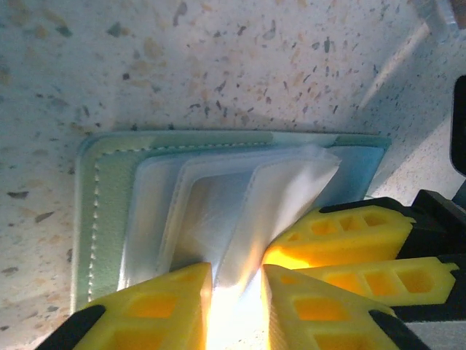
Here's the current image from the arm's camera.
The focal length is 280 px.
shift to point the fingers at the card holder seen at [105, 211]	Left: 0.031 m, up: 0.035 m
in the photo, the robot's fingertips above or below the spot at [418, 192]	Below
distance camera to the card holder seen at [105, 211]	0.067 m
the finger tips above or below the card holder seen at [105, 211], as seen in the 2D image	Below
